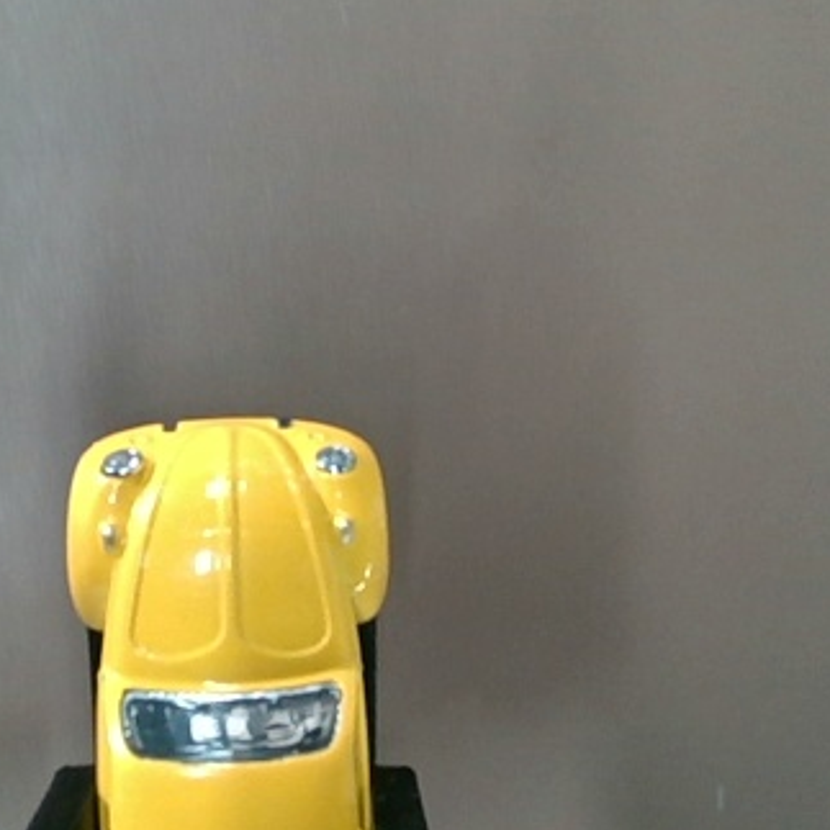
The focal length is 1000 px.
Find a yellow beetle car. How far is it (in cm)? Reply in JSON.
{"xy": [227, 546], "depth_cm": 13.4}
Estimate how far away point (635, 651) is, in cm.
20.0
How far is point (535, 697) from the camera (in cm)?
19.7
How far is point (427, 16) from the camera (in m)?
0.182
